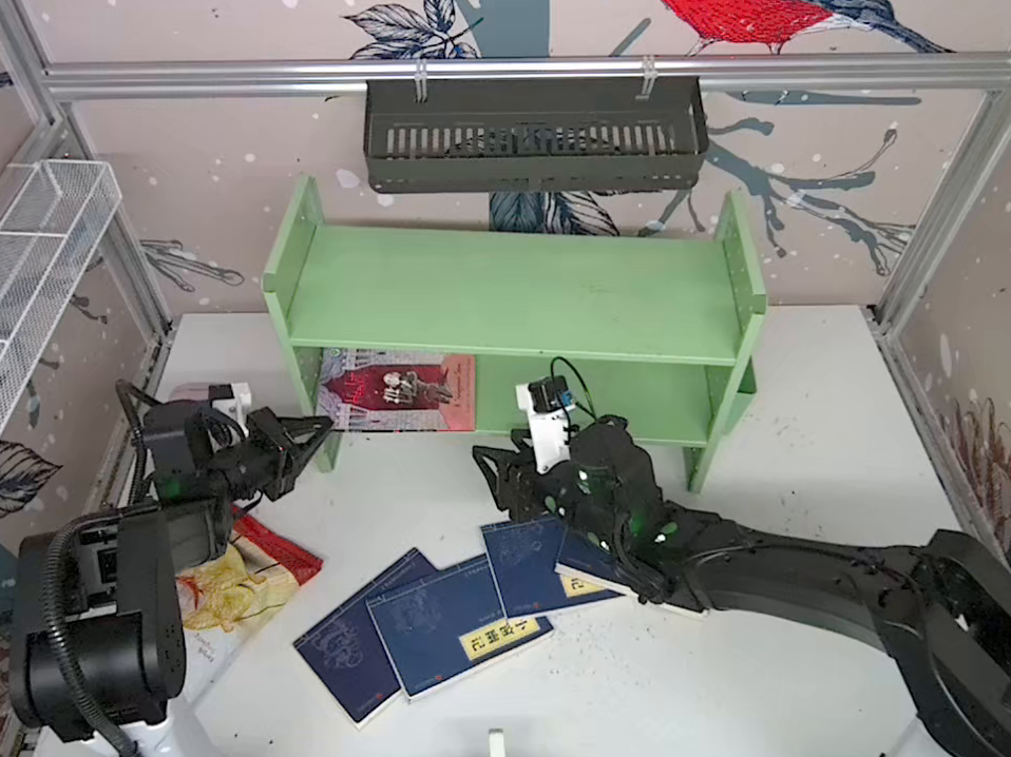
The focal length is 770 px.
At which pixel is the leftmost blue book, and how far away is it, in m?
(345, 651), 0.876 m
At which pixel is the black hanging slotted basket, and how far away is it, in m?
(422, 133), 0.953 m
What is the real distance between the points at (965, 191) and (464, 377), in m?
0.747
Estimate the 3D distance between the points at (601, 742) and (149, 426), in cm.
57.8
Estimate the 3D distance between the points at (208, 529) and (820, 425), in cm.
83.3
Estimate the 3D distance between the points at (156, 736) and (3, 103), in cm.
77.4
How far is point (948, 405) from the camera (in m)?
1.115
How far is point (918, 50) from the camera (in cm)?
94.5
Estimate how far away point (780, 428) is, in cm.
108.5
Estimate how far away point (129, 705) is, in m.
0.486
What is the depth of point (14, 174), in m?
0.893
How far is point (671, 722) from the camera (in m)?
0.841
